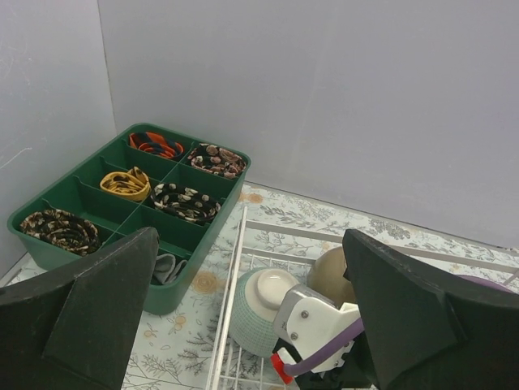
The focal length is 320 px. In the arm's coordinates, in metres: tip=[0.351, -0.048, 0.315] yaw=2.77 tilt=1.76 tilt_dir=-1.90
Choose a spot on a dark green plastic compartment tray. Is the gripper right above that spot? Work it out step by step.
Dark green plastic compartment tray: pixel (162, 299)
Going straight down, the gripper lands at: (214, 370)
Gap right in the picture ≈ -0.063 m
Gap up in the picture ≈ 0.111 m
Picture right, in the arm's axes = (cos(yaw), sin(yaw)) = (cos(2.77), sin(2.77)) = (-0.932, 0.363)
Picture up, in the arm's axes = (-sin(yaw), cos(yaw)) = (-0.363, -0.932)
Move = gap right · picture right + gap up · picture up = -0.063 · (-0.932, 0.363) + 0.111 · (-0.363, -0.932) = (0.018, -0.126) m
New position = tip + move = (0.351, -0.048) + (0.018, -0.126) = (0.369, -0.174) m
Distance to move = √(0.018² + (-0.126)²) = 0.127 m
Lined up (within 0.02 m)? 0.127 ≥ 0.02, so no
